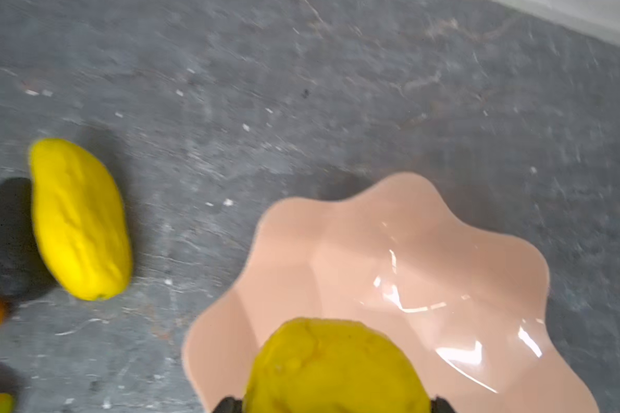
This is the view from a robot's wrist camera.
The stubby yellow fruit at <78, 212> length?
That's around 11.7 centimeters.

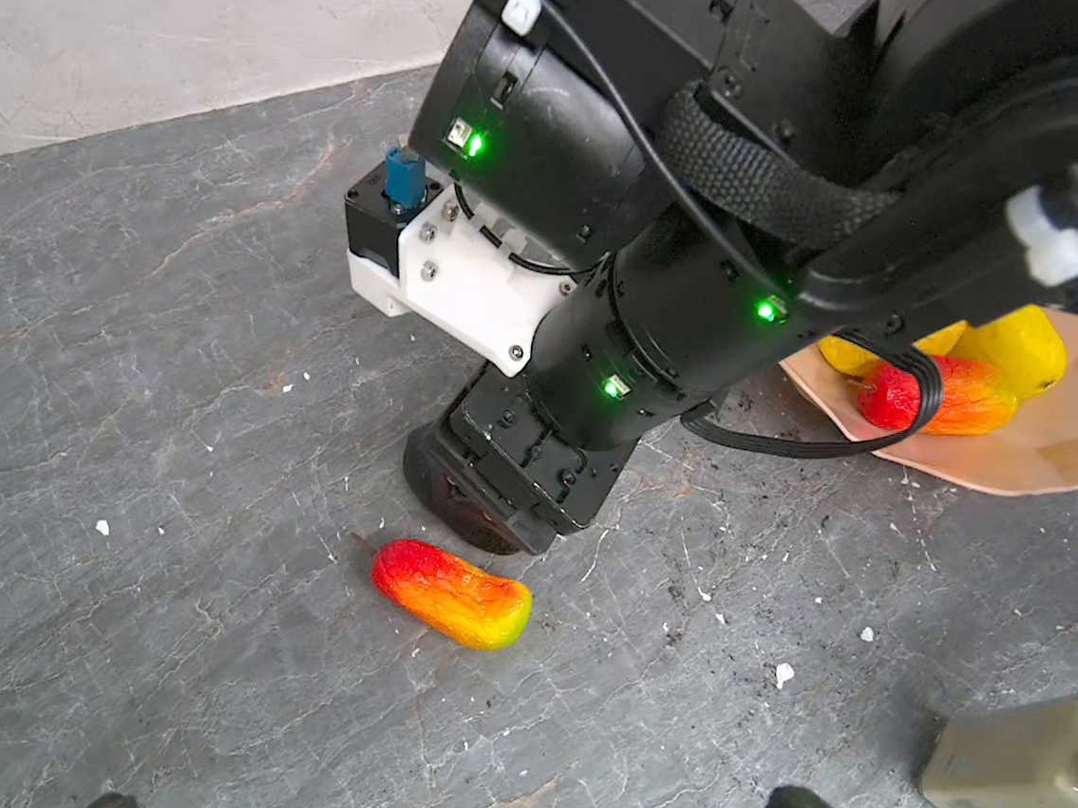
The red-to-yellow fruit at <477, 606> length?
That's around 8.1 centimeters.

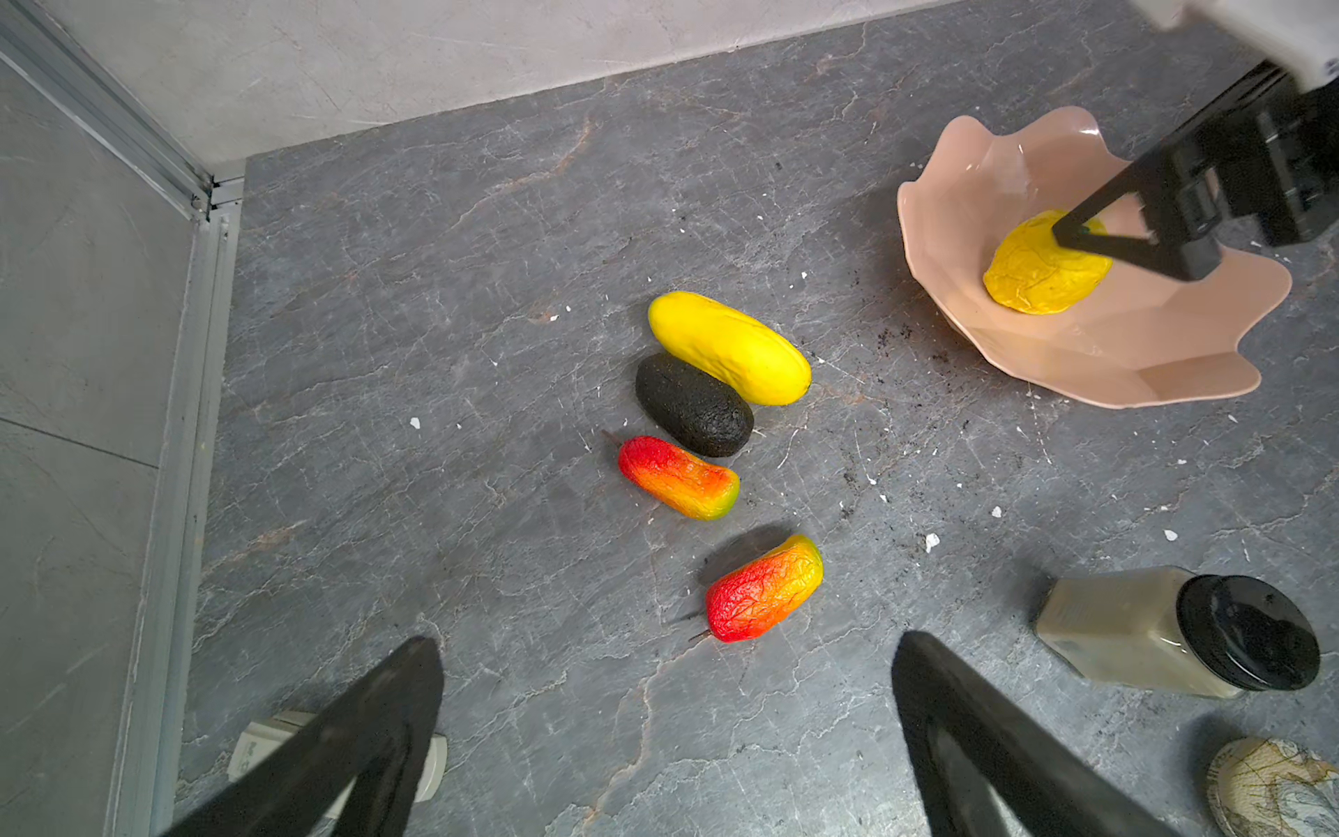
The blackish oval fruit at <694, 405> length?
That's around 8.7 centimeters.

